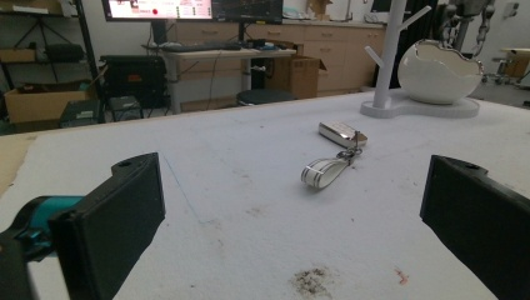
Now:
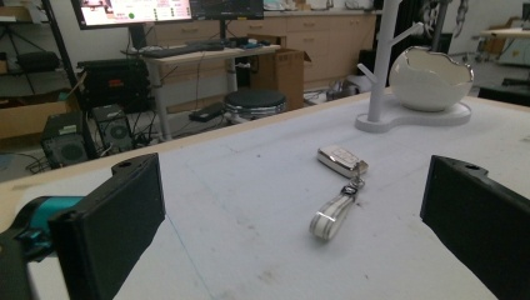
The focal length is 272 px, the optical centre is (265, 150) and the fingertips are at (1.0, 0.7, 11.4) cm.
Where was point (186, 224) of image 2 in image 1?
[184, 169]
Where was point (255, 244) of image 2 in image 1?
[247, 188]
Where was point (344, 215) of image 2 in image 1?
[337, 174]
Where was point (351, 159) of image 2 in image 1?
[351, 131]
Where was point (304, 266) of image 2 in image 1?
[292, 207]
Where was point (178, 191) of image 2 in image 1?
[179, 146]
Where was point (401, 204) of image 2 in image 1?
[397, 171]
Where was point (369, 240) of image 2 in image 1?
[359, 194]
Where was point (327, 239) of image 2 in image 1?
[317, 188]
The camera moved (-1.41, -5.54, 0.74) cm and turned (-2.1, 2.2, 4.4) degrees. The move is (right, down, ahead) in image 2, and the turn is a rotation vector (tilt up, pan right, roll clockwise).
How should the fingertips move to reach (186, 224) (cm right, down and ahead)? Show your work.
Same point in image 1: (184, 169)
Lens distortion: small
Without the rotation = (184, 169) rotated by (2.1, -2.2, -4.4) degrees = (174, 166)
Parallax in y = 166 − 224 = -58 px
Pixels from centre = 166 − 150 = 16 px
Depth = (focal length × move down − pixels from centre × move ahead) / parallax = (272 × (-5.54) − 16 × 0.74) / (-58) = (-1506.88 − 11.84) / (-58) = -1518.72 / (-58) = 26.2 cm
Right of the camera = (x − centre x) × depth / focal length = (186 − 265) × 26.2 / 272 = -7.6 cm
Down from the camera = (y − centre y) × depth / focal length = (224 − 150) × 26.2 / 272 = 7.1 cm
Offset = (right, down, depth) − fingertips = (-7.6, 7.1, 26.2) − (1.0, 0.7, 11.4) = (-8.6, 6.4, 14.8) cm
If I closed now, would that point be between the fingertips? no
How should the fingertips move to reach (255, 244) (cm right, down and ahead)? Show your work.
Same point in image 1: (247, 188)
Lens distortion: small
Without the rotation = (247, 188) rotated by (2.1, -2.2, -4.4) degrees = (239, 180)
Parallax in y = 180 − 244 = -64 px
Pixels from centre = 180 − 150 = 30 px
Depth = (focal length × move down − pixels from centre × move ahead) / parallax = (272 × (-5.54) − 30 × 0.74) / (-64) = (-1506.88 − 22.2) / (-64) = -1529.08 / (-64) = 23.9 cm
Right of the camera = (x − centre x) × depth / focal length = (255 − 265) × 23.9 / 272 = -0.9 cm
Down from the camera = (y − centre y) × depth / focal length = (244 − 150) × 23.9 / 272 = 8.3 cm
Offset = (right, down, depth) − fingertips = (-0.9, 8.3, 23.9) − (1.0, 0.7, 11.4) = (-1.9, 7.6, 12.5) cm
If I closed now, would that point be between the fingertips? no
